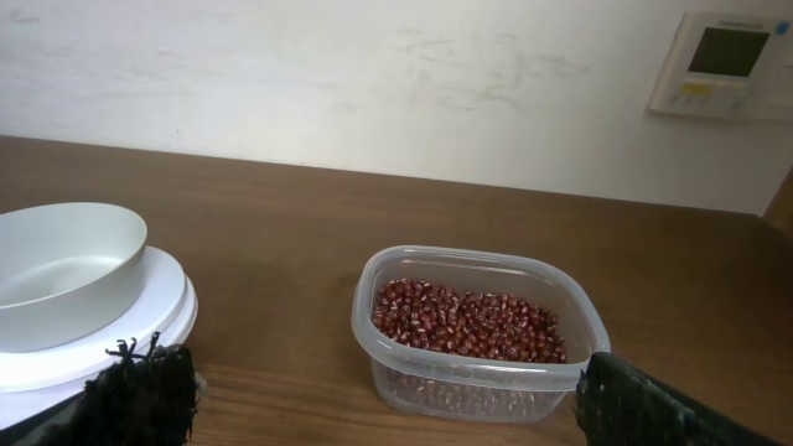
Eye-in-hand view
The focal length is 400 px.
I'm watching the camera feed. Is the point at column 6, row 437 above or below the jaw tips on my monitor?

below

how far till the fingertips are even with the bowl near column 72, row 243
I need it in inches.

7.8

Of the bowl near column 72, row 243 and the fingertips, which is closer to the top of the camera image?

the bowl near column 72, row 243

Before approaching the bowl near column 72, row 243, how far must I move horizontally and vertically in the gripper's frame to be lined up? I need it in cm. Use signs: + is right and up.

(-24.9, -7.1)

